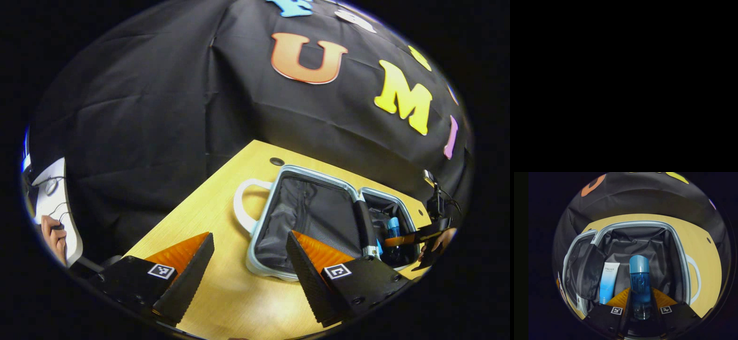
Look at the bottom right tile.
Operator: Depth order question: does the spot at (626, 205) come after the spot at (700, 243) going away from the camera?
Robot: yes
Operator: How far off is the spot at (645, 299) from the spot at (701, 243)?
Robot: About 14.6 inches apart.
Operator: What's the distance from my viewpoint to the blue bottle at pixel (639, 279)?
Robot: About 4.9 inches from the camera.
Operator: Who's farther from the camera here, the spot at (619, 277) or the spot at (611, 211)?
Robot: My answer is the spot at (611, 211).
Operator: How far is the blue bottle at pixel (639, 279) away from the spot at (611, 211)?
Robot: My estimate is 24.5 inches.
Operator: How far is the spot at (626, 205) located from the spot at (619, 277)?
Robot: I'd say 20.7 inches.
